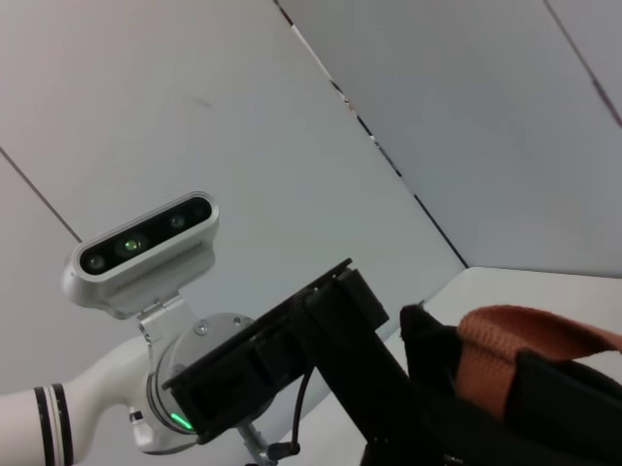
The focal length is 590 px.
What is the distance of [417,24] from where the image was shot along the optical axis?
24.70 inches

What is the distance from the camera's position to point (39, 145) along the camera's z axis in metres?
0.764

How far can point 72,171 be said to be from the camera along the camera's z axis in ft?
2.543

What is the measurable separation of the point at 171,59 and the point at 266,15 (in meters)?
0.150

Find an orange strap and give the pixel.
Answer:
(515, 340)

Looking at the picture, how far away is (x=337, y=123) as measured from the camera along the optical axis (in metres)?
0.873

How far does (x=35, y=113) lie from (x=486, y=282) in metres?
0.639

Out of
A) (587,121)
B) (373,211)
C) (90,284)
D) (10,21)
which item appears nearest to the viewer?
(90,284)

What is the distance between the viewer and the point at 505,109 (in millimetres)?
603

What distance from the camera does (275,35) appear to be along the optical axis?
844 mm

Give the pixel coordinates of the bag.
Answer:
(544, 409)

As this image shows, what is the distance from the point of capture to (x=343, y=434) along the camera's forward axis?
71.7cm

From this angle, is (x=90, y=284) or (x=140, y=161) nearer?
(x=90, y=284)

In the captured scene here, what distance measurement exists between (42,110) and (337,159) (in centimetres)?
40.2

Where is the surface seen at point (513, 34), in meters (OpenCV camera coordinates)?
(0.175, -0.178, 0.530)

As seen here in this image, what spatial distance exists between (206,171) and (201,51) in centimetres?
16.4

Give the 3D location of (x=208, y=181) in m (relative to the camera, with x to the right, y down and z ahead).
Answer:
(-0.153, -0.074, 0.823)

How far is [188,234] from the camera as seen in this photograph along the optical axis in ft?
0.858

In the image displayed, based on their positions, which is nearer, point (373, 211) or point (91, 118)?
point (91, 118)
